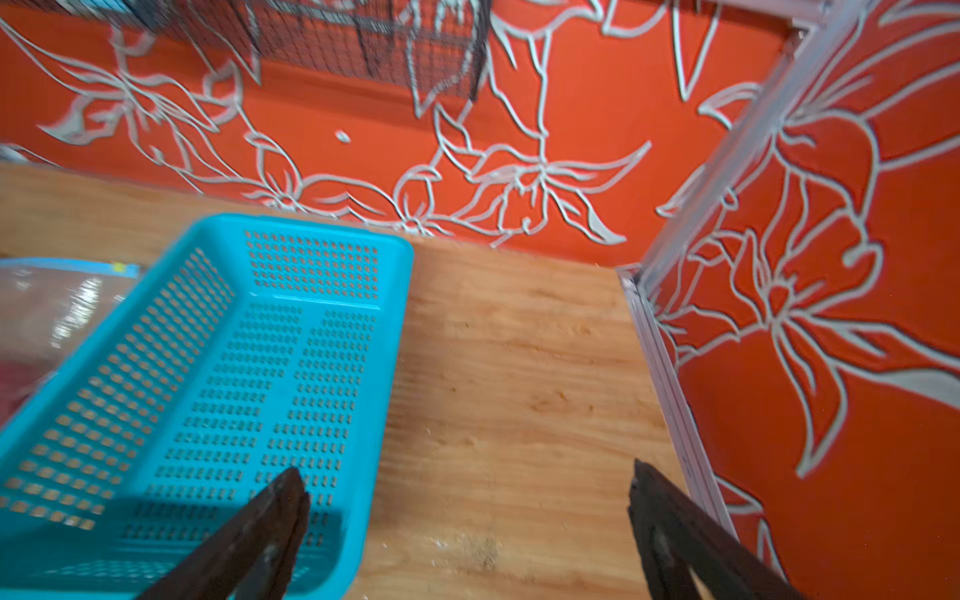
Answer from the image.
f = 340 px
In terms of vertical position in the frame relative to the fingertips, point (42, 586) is further down.
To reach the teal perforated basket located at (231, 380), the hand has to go left.
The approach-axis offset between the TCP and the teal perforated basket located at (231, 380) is 25 centimetres.
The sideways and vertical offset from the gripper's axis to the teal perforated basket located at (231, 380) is 27 centimetres to the left and 18 centimetres down.
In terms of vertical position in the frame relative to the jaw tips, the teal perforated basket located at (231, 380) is further up.
